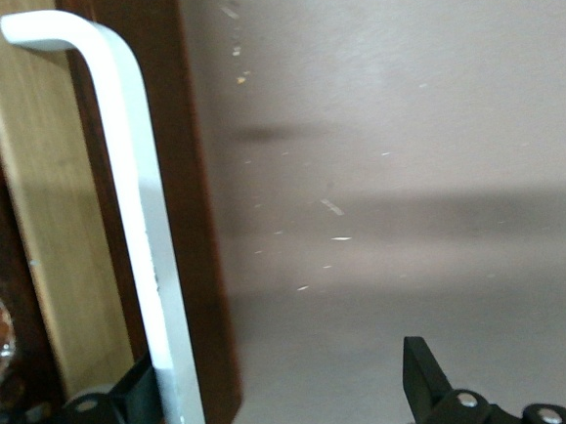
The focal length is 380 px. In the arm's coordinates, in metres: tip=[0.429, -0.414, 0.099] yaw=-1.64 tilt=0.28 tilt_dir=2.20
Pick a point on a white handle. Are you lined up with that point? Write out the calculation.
White handle: pixel (46, 30)
Going straight down, the gripper lands at: (333, 257)
Gap right in the picture: about -0.067 m
Gap up in the picture: about 0.128 m
Picture right, in the arm's axes = (cos(yaw), sin(yaw)) = (cos(-1.64), sin(-1.64)) = (-0.069, -0.998)
Picture up, in the arm's axes = (-sin(yaw), cos(yaw)) = (0.998, -0.069)
Move = gap right * picture right + gap up * picture up = -0.067 * (-0.069, -0.998) + 0.128 * (0.998, -0.069) = (0.132, 0.058) m
Goal = tip + move = (0.429, -0.414) + (0.132, 0.058) = (0.561, -0.356) m
Distance to move = sqrt(0.132^2 + 0.058^2) = 0.144 m
Lined up (within 0.02 m)? 0.144 >= 0.02, so no
